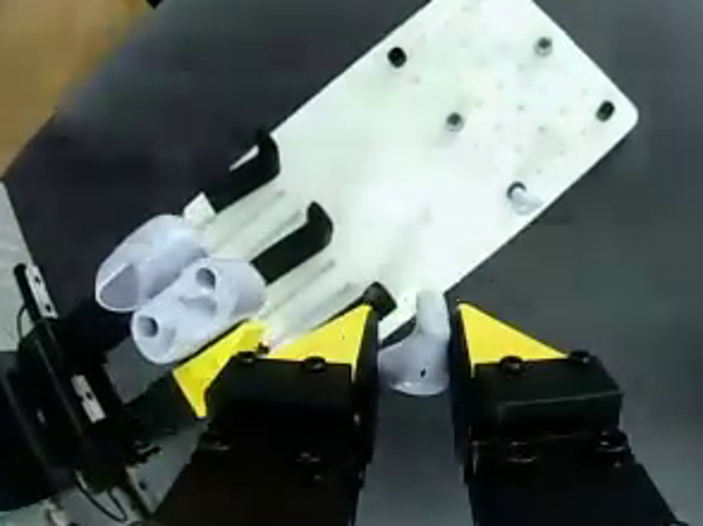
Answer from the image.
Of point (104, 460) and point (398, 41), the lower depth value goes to point (104, 460).
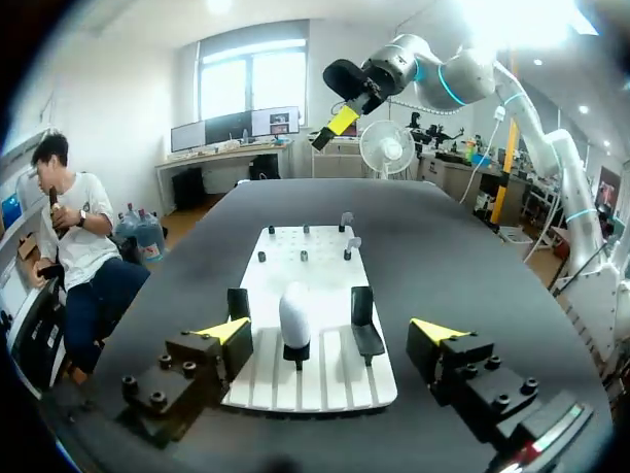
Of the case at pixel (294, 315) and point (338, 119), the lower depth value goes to the case at pixel (294, 315).
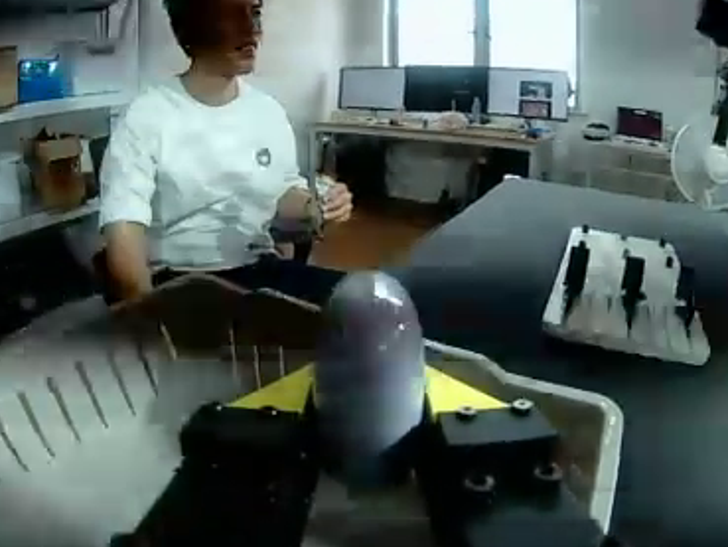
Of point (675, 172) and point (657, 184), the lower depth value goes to point (675, 172).
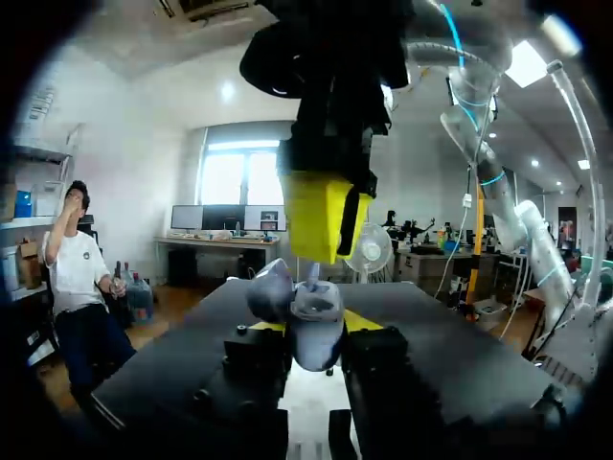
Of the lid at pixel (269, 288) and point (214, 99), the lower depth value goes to the lid at pixel (269, 288).
